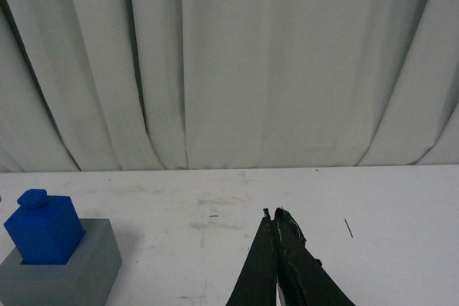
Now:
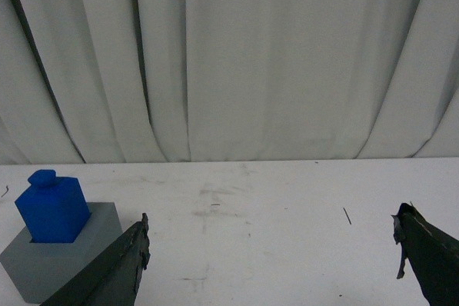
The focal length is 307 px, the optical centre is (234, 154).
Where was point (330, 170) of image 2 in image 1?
[330, 178]
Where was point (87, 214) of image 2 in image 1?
[80, 232]
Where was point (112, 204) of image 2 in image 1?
[107, 220]
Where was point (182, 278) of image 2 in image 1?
[180, 296]
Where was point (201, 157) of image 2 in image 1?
[199, 165]
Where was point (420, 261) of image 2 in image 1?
on the gripper
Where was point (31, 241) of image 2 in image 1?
[22, 262]
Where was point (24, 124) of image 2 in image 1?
[17, 133]
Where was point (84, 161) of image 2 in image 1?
[80, 169]
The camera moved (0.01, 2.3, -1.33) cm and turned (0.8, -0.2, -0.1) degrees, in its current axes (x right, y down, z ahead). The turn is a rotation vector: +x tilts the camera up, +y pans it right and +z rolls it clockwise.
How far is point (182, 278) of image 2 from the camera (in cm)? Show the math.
Same point in image 1: (180, 296)
Lens distortion: small
With the camera's turn undone = (180, 296) rotated by (-0.8, 0.2, 0.1) degrees = (180, 301)
Shift in y = 301 − 278 = 23 px
Pixels from centre = 301 − 154 = 147 px
Depth = (focal length × move down − pixels from centre × move ahead) ÷ shift = (307 × 2.3 − 147 × (-1.33)) ÷ 23 = (706.1 − (-195.51)) ÷ 23 = 901.61 ÷ 23 = 39.2 cm
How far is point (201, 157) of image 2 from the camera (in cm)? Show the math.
Same point in image 1: (199, 165)
Lens distortion: small
With the camera's turn undone = (199, 165) rotated by (-0.8, 0.2, 0.1) degrees = (200, 169)
Shift in y = 169 − 157 = 12 px
Pixels from centre = 169 − 154 = 15 px
Depth = (focal length × move down − pixels from centre × move ahead) ÷ shift = (307 × 2.3 − 15 × (-1.33)) ÷ 12 = (706.1 − (-19.95)) ÷ 12 = 726.05 ÷ 12 = 60.5 cm
